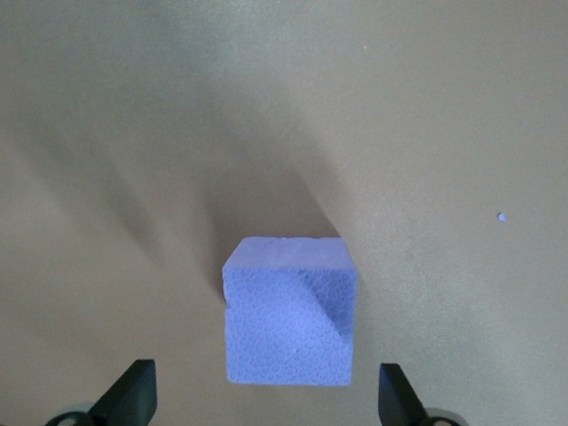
### Quick one: is the purple block @ (290, 288) under 1 in wide?
[A] Yes
[B] No
[B]

